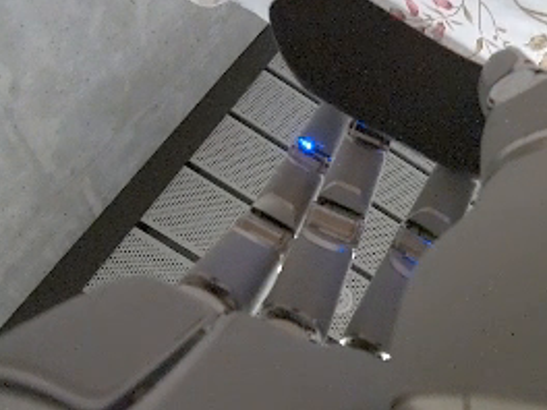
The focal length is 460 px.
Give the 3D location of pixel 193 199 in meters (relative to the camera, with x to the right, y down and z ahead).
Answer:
(-0.192, -0.008, 1.307)

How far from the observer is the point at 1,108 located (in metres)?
0.84

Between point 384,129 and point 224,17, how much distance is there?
1258 mm

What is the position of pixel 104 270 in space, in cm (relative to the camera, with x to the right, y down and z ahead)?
(-37.7, 14.8, 120.6)

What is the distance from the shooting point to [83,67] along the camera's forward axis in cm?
94.5

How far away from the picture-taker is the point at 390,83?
14.0cm

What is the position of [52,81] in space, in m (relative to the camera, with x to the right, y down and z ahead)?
(-0.349, -0.185, 0.898)

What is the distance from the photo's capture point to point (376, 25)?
0.14m

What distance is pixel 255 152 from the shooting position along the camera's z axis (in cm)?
139.8

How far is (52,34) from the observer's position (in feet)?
2.78

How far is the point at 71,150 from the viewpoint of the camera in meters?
1.03

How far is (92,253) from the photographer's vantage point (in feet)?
3.92

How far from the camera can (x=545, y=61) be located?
0.43 meters

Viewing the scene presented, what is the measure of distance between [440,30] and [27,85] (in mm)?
663
